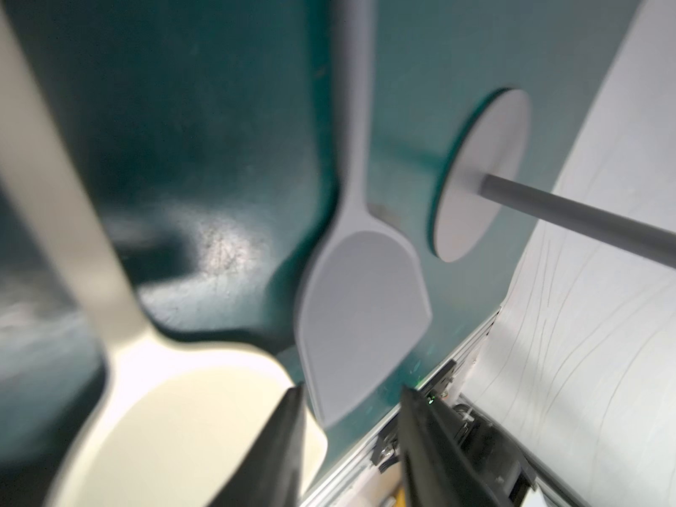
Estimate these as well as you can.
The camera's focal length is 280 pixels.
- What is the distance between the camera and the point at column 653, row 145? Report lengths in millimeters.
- 386 mm or so.
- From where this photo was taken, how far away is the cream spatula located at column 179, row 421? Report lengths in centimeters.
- It's 12.5 cm away.
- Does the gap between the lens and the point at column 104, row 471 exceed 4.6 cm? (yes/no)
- yes
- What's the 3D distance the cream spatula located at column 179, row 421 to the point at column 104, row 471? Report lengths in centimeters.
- It's about 2.5 cm.
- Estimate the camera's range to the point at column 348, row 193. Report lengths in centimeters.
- Somewhere near 13.6 cm.
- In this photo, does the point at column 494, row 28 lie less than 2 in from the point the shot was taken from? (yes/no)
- no
